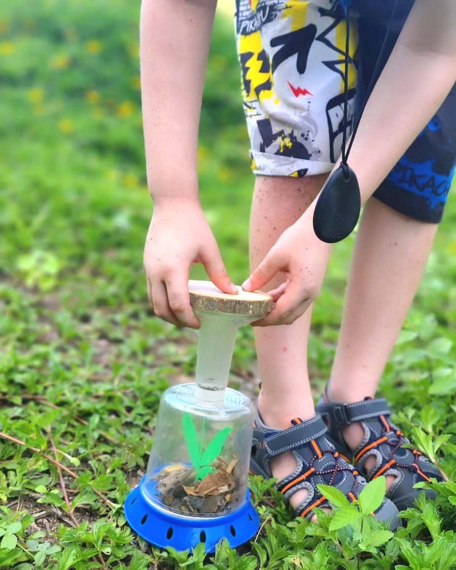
- Estimate depth: the black pendant seen at column 337, row 206.
A) 809 millimetres B) 282 millimetres C) 167 millimetres D) 478 millimetres
- A) 809 millimetres
- how far away is the black pendant seen at column 337, row 206 from the wooden slice on lid seen at column 227, row 300
A) 120 millimetres B) 262 millimetres
- A) 120 millimetres
- So how far away from us is the wooden slice on lid seen at column 227, row 300 in this picture?
A) 801 millimetres B) 224 millimetres C) 424 millimetres
- A) 801 millimetres
